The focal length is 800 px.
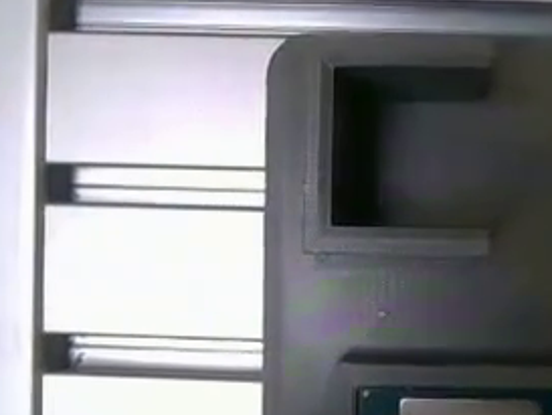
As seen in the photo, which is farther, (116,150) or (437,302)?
(116,150)

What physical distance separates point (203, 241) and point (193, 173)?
0.053ft

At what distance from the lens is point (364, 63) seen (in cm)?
14.2

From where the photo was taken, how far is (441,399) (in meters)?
0.161

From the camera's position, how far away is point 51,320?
198 mm

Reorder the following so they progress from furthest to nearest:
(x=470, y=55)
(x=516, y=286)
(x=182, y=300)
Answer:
(x=182, y=300) > (x=516, y=286) > (x=470, y=55)

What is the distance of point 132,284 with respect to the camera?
194 millimetres

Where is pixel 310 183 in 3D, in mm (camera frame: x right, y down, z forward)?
(6, -4, 143)

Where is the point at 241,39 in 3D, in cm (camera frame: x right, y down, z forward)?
(-0.7, -3.8, 19.0)

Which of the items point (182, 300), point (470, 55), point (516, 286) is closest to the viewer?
point (470, 55)

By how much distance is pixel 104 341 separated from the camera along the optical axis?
0.197 metres

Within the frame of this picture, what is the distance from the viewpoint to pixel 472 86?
0.516ft

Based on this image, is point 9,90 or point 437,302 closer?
point 437,302

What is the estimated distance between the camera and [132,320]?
0.636ft

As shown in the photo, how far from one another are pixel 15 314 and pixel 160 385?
1.50 inches

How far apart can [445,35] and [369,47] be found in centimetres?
4.1

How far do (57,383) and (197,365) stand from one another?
33mm

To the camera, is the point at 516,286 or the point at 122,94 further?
the point at 122,94

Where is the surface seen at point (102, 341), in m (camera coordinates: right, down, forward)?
(-0.040, 0.032, 0.197)

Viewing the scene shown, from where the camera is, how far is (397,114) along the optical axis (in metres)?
0.177

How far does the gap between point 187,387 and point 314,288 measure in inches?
1.57

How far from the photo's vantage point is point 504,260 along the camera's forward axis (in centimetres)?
17.1

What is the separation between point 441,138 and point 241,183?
0.156ft
